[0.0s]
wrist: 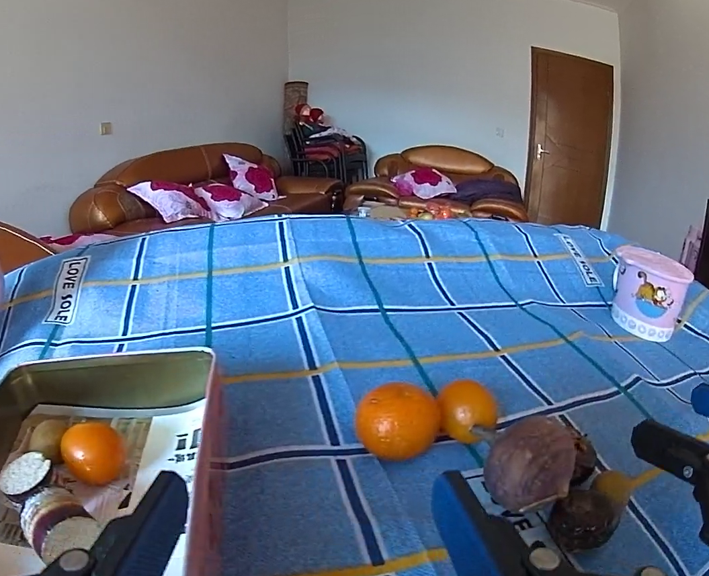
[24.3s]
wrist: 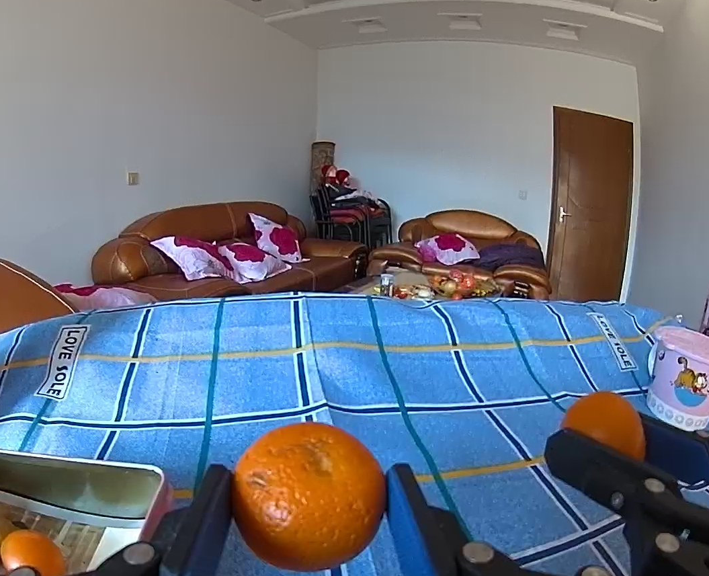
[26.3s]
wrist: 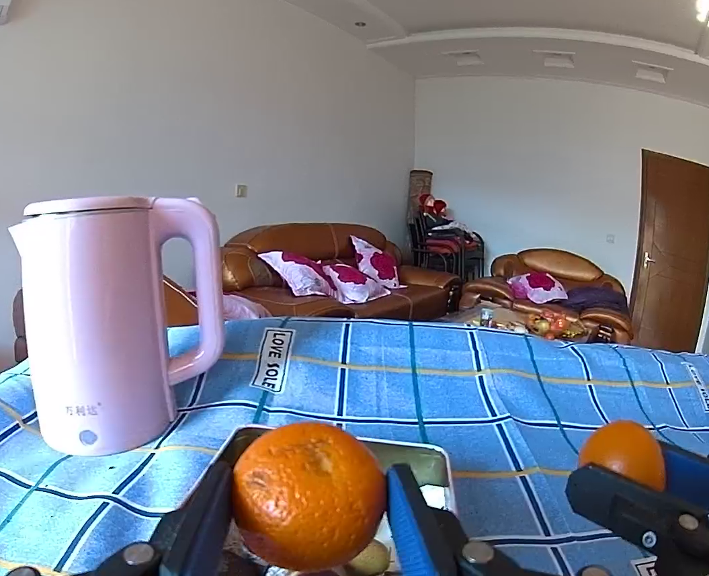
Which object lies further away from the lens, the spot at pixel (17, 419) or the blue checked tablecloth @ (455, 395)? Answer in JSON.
{"result": "blue checked tablecloth @ (455, 395)"}
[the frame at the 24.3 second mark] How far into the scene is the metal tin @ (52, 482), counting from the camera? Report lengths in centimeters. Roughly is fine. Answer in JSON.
{"result_cm": 17}
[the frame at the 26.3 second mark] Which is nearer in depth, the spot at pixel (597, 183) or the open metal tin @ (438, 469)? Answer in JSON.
{"result": "open metal tin @ (438, 469)"}
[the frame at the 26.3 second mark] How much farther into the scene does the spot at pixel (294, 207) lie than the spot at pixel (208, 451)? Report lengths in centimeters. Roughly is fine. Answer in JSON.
{"result_cm": 291}
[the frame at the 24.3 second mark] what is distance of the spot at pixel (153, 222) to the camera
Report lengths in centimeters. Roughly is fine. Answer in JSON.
{"result_cm": 241}
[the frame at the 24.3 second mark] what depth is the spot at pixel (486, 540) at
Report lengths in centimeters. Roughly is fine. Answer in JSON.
{"result_cm": 19}
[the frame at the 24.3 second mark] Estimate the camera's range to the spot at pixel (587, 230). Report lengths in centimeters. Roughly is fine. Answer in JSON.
{"result_cm": 378}
